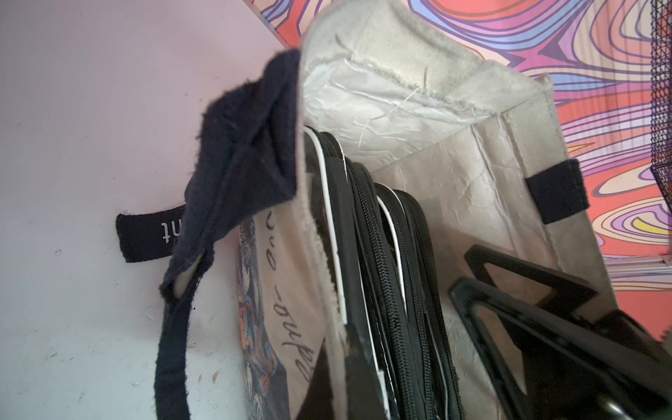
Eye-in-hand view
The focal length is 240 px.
distance from camera to the point at column 142, row 61 ... 23 cm
the point at column 327, row 23 distance from the point at column 76, row 22 ... 26 cm
the point at column 561, row 67–the point at column 152, row 118 distance ... 55 cm
